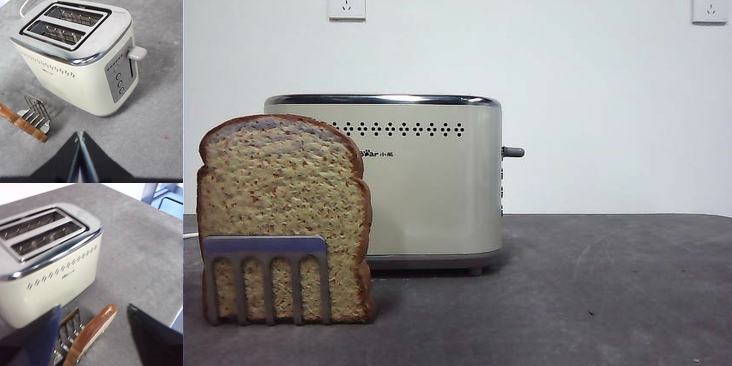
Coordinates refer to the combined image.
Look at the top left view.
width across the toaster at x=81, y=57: 28.1 cm
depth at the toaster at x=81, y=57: 32.2 cm
